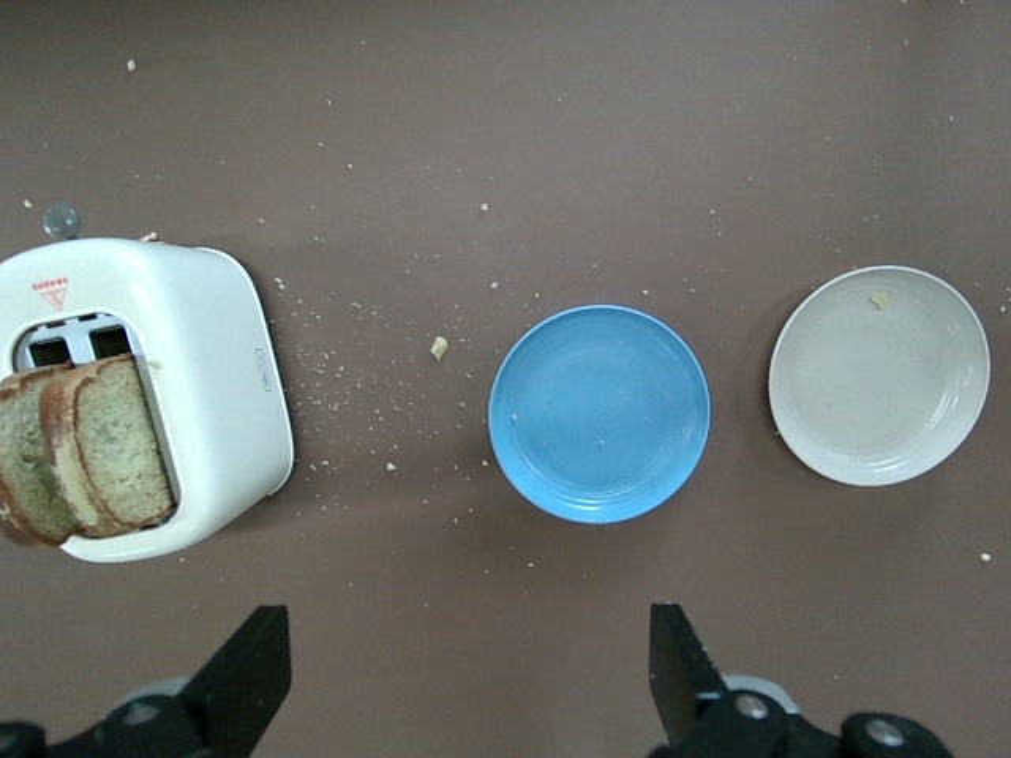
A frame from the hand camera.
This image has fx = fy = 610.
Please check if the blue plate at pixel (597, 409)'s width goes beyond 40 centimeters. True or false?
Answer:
False
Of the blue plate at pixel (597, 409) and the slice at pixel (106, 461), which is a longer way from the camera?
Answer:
blue plate
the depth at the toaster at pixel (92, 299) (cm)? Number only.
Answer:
39.6
